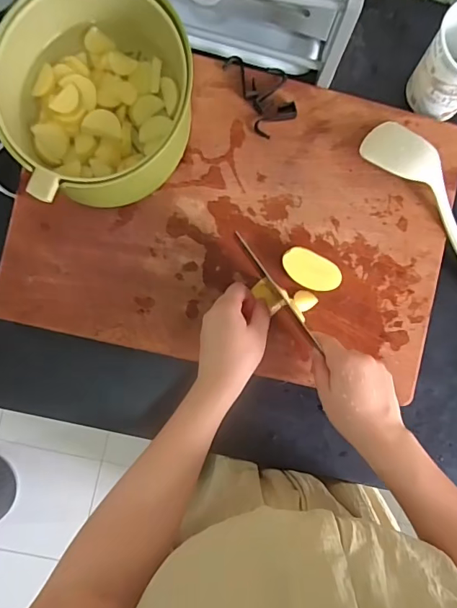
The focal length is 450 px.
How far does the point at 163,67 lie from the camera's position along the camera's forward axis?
0.507 meters

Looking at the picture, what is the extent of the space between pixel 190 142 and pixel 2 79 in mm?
188

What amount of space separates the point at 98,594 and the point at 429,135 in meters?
0.580

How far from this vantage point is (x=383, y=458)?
38.1 cm

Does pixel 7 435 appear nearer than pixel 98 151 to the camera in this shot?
No

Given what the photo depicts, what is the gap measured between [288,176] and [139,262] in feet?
0.655

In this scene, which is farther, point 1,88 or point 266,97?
point 266,97

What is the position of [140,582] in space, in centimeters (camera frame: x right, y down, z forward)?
(-6.4, 20.3, 31.2)

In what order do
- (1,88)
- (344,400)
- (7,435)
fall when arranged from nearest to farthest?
(344,400)
(1,88)
(7,435)

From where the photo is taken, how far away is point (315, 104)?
21.63 inches

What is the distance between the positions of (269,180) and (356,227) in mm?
115

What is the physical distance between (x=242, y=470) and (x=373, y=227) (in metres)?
0.321

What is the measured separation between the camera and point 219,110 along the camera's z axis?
549 mm

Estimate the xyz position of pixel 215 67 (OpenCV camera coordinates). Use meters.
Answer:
(-0.013, -0.268, 0.551)

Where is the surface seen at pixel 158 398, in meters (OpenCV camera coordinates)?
(-0.084, 0.115, 0.537)

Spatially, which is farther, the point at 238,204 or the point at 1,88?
the point at 238,204

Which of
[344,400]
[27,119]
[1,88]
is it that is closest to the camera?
[344,400]

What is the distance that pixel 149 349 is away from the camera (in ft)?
1.702

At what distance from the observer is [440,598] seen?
0.848 ft

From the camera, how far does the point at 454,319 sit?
546 millimetres

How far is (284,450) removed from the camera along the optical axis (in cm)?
52.7

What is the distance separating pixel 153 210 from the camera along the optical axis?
53.1cm

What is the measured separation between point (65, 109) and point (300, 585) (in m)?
0.480
